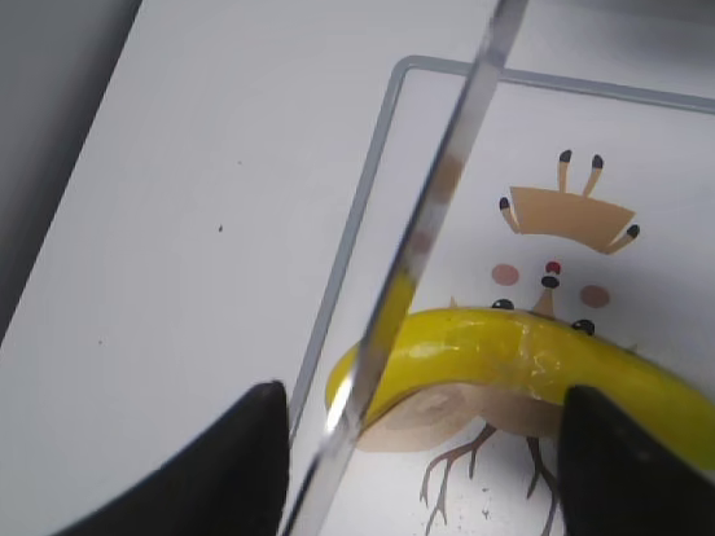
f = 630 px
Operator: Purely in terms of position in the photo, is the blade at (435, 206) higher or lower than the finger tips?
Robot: The blade at (435, 206) is higher in the photo.
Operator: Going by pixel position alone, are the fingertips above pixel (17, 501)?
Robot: Yes.
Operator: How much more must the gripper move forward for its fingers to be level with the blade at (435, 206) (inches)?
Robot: Around 7.8 in to go.
